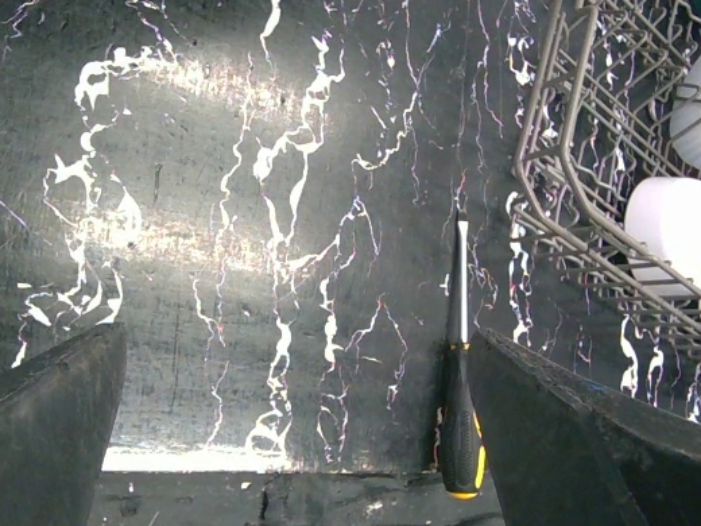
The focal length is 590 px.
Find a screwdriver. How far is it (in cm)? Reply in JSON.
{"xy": [459, 439], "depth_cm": 38.7}
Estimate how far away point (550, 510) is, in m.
0.100
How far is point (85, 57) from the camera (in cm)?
31.3
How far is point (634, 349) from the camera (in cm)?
51.8
